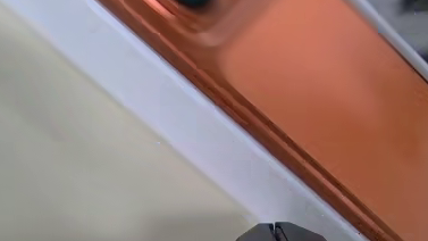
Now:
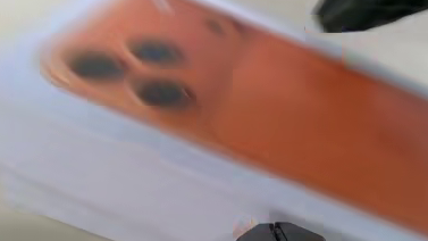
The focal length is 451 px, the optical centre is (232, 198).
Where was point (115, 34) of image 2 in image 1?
out of view
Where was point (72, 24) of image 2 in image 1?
out of view
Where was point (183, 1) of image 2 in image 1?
out of view
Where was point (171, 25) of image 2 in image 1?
out of view
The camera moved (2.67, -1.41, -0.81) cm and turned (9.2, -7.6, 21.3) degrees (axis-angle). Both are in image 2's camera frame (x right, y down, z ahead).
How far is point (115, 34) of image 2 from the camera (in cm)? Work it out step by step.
Match in image 1: out of view, so can't triangulate
Estimated depth ≈ 11.9 cm
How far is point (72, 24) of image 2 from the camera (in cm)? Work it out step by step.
Match in image 1: out of view, so can't triangulate
Estimated depth ≈ 11.8 cm
